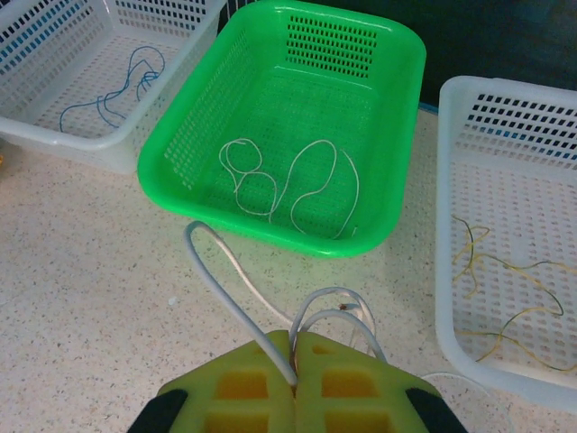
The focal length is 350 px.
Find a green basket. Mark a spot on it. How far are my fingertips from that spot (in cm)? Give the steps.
Where the fingertips would meet: at (295, 351), depth ≈ 9.3 cm
Green basket: at (172, 149), depth ≈ 38.7 cm
Ahead = object depth - fingertip depth = 38.7 - 9.3 = 29.4 cm
Right of the fingertips ≈ -13.0 cm
Down from the fingertips ≈ -11.2 cm
Distance = sqrt(ahead^2 + right^2 + down^2) = sqrt(29.4^2 + (-13.0)^2 + (-11.2)^2) = 34.0 cm
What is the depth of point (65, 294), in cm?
38.1
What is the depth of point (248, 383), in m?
0.07
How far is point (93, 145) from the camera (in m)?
0.35
